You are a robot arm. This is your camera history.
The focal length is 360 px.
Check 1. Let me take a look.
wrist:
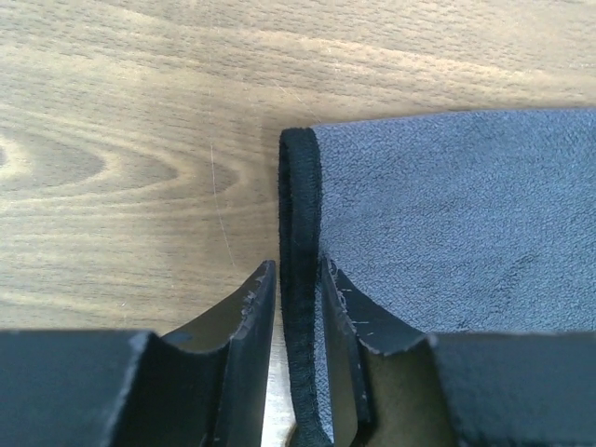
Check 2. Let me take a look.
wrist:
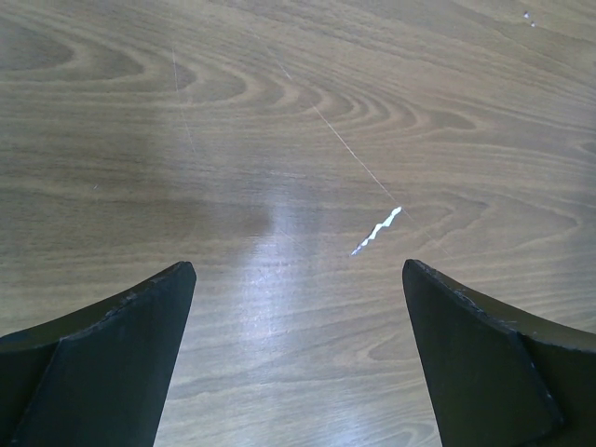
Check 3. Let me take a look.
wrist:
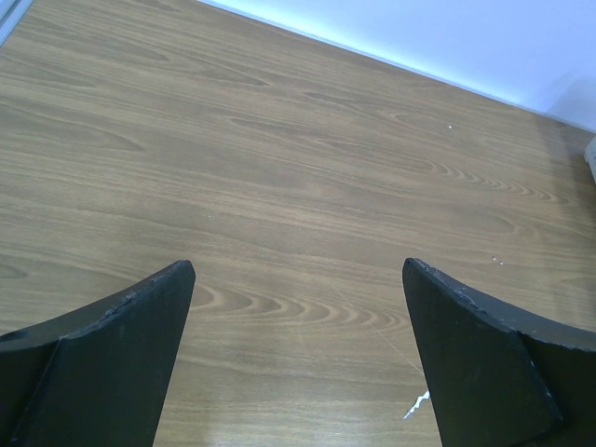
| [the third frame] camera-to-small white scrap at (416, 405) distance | 340mm |
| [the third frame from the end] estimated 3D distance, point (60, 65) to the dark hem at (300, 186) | 99mm |
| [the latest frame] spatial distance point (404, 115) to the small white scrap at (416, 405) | 373mm |
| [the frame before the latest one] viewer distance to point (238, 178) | 194mm |
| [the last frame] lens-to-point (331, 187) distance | 423mm |
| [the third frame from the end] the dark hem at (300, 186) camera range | 141mm |
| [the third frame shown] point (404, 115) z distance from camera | 517mm |
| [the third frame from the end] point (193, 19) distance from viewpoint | 136mm |
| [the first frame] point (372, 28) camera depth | 143mm |
